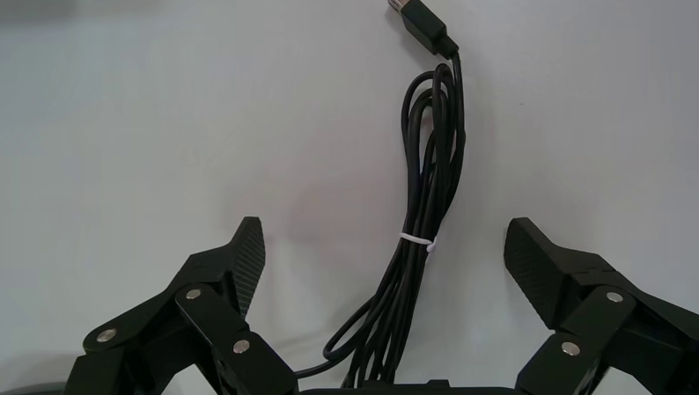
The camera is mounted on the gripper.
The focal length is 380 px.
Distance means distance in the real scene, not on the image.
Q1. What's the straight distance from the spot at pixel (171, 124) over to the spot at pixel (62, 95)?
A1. 6 centimeters.

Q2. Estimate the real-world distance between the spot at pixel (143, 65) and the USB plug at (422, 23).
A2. 13 centimeters.

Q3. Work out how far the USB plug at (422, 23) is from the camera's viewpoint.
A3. 14 centimeters.

